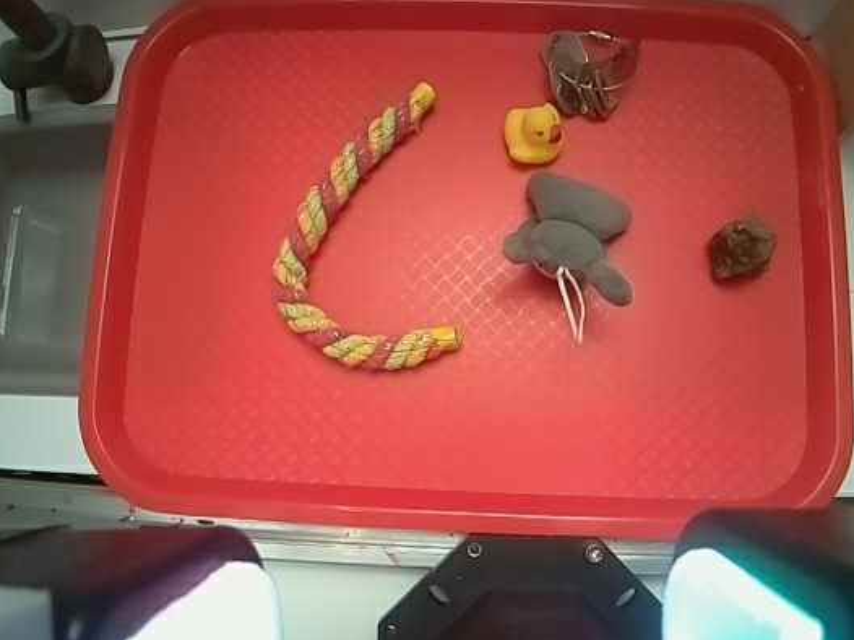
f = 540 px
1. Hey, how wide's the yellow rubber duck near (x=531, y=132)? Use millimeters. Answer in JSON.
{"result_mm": 31}
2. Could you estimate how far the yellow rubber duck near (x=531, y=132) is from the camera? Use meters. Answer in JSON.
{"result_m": 0.283}
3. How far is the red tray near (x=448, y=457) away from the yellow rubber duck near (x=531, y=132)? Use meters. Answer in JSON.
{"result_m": 0.178}
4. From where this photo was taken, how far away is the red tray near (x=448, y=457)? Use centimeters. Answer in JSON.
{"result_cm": 28.0}
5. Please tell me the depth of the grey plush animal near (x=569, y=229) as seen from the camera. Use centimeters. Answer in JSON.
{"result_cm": 25.7}
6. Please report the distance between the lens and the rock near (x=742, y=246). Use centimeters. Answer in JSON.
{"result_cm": 26.6}
